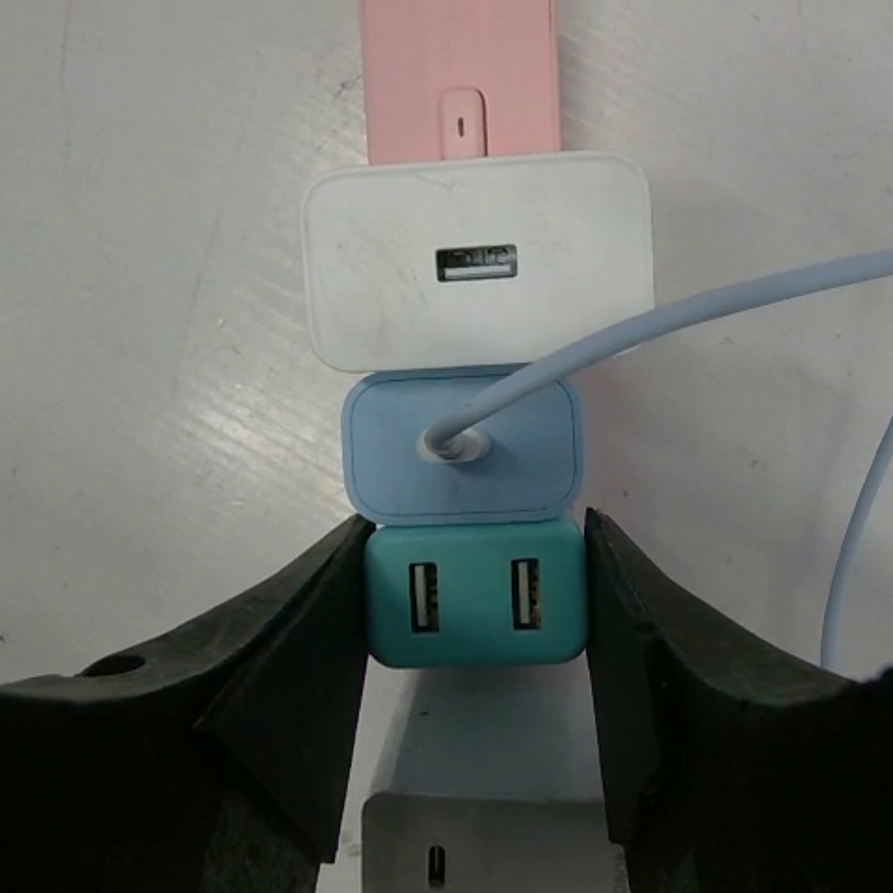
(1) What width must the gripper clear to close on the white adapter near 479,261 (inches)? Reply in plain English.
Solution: 1.2 inches
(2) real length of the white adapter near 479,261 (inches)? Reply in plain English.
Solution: Roughly 2.1 inches.
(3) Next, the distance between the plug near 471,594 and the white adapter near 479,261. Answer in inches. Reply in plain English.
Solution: Looks like 2.2 inches.
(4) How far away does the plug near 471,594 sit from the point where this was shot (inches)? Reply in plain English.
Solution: Around 5.0 inches.
